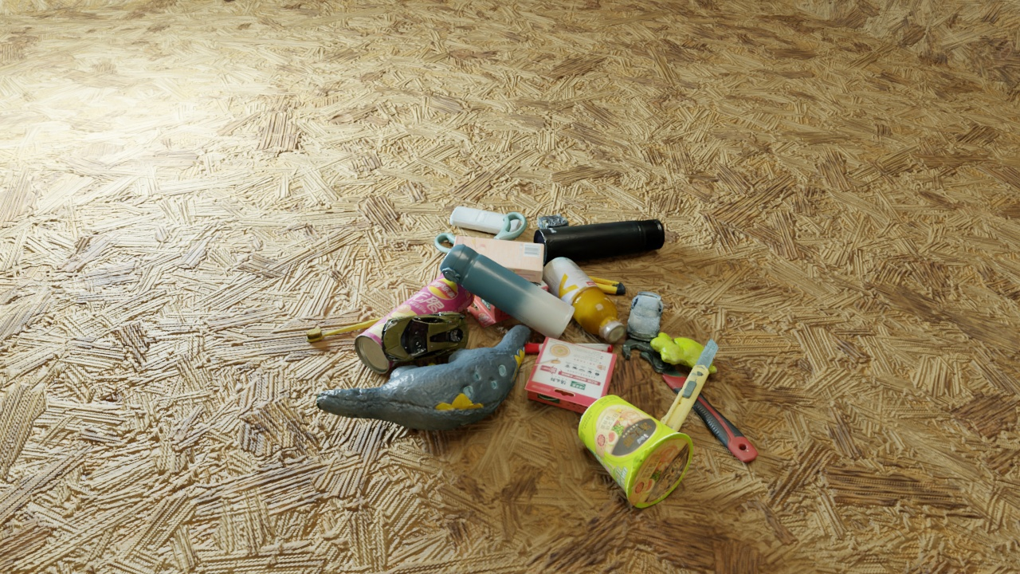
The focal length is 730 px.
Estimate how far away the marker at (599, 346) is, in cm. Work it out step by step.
Edges: (524, 348), (613, 348)
Actual size parallel to the image plane: about 14.0 cm
Apparent size = 613 - 524 = 89 px
Distance = focal length * actual size / apparent size = 730 * 14.0 / 89 = 114.8 cm
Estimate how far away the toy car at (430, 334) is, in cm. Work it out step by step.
Edges: (381, 342), (468, 331)
Actual size parallel to the image plane: about 13.0 cm
Apparent size = sqrt((468 - 381)^2 + (342 - 331)^2) = 88 px
Distance = focal length * actual size / apparent size = 730 * 13.0 / 88 = 107.8 cm
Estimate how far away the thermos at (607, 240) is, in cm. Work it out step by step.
Edges: (533, 241), (664, 231)
Actual size parallel to the image plane: about 24.7 cm
Apparent size = sqrt((664 - 533)^2 + (241 - 231)^2) = 131 px
Distance = focal length * actual size / apparent size = 730 * 24.7 / 131 = 137.6 cm
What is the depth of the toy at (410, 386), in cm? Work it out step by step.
Edges: (316, 405), (530, 332)
Actual size parallel to the image plane: about 31.5 cm
Apparent size = sqrt((530 - 316)^2 + (405 - 332)^2) = 226 px
Distance = focal length * actual size / apparent size = 730 * 31.5 / 226 = 101.7 cm
